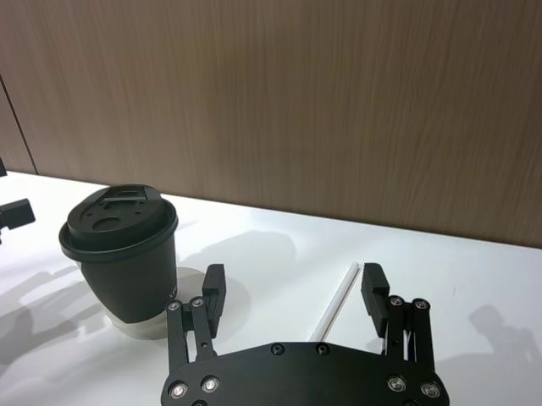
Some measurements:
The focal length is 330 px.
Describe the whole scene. A black two-fingered gripper reaches over a white surface with a dark lidded cup on the left and a thin white stick near the middle. A brown wood-grain panel stands behind them, and soft shadows fall across the surface.
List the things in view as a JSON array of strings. ["lidded cup", "thin white stick", "black gripper", "white tabletop", "wood-grain panel"]
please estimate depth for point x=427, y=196 388 millimeters
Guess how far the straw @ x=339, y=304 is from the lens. 313 millimeters
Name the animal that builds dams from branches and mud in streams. The beaver builds dams from branches and mud.
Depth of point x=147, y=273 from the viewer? 258 millimeters
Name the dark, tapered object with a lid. It is a cup with a lid, like a takeaway coffee cup.
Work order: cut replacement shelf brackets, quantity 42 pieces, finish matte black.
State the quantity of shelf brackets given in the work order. The work order calls for 42 pieces.
